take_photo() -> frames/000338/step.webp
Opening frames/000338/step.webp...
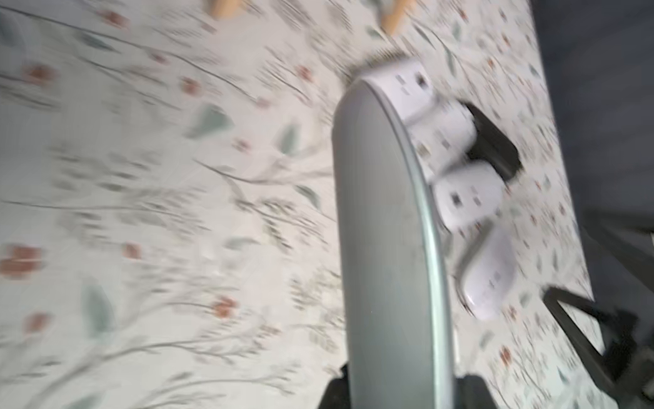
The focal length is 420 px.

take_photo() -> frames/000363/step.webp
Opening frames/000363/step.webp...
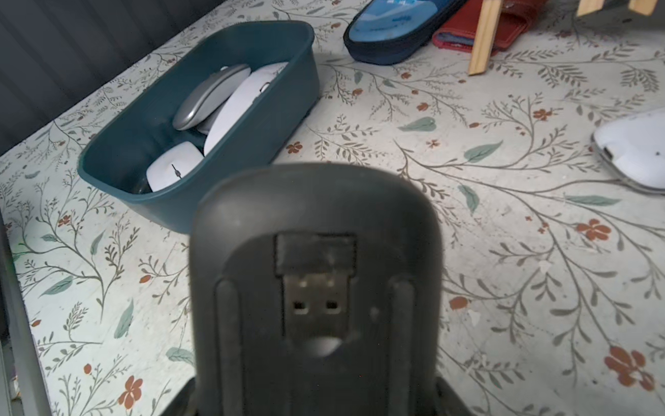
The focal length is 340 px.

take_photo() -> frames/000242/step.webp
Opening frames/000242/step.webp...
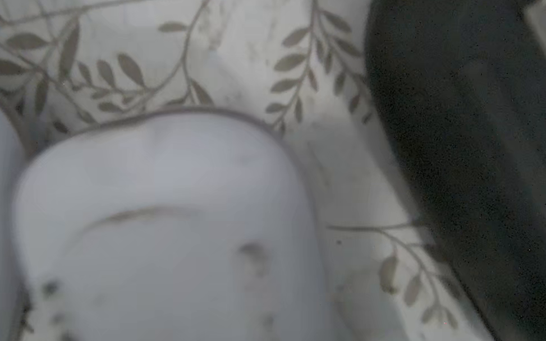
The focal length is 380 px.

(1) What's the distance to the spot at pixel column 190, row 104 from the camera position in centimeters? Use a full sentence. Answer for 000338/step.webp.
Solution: From where the picture was taken, the spot at pixel column 190, row 104 is about 29.4 cm away.
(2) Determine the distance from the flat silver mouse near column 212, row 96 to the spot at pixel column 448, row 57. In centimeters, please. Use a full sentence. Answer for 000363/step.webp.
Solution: The estimated distance from the spot at pixel column 448, row 57 to the flat silver mouse near column 212, row 96 is 25.1 cm.
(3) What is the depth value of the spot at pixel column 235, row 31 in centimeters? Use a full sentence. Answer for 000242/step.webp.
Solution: The distance from the camera to the spot at pixel column 235, row 31 comes out to 8.1 cm.
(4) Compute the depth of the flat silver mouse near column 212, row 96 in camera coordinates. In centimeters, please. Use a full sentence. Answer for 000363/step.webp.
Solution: Measured from the camera, the flat silver mouse near column 212, row 96 is 35.7 cm away.
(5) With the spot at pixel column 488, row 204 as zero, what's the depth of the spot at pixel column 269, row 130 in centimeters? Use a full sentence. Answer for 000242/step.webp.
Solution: Taking the spot at pixel column 488, row 204 as the reference, the spot at pixel column 269, row 130 is farther away by 2.0 cm.
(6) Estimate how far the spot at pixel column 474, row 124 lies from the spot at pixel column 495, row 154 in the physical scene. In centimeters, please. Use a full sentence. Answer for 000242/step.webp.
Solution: The spot at pixel column 495, row 154 and the spot at pixel column 474, row 124 are 0.6 cm apart.
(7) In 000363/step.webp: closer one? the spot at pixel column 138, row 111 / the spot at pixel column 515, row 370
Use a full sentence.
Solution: Between the spot at pixel column 138, row 111 and the spot at pixel column 515, row 370, the lens is nearest to the spot at pixel column 515, row 370.
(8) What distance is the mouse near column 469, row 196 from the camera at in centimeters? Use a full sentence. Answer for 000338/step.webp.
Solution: Judging by eye, the mouse near column 469, row 196 is 41.2 cm from the camera.
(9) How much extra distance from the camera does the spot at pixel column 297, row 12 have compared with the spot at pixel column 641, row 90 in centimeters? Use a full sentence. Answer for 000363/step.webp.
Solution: Relative to the camera, the spot at pixel column 297, row 12 is deeper than the spot at pixel column 641, row 90 by 27.1 cm.
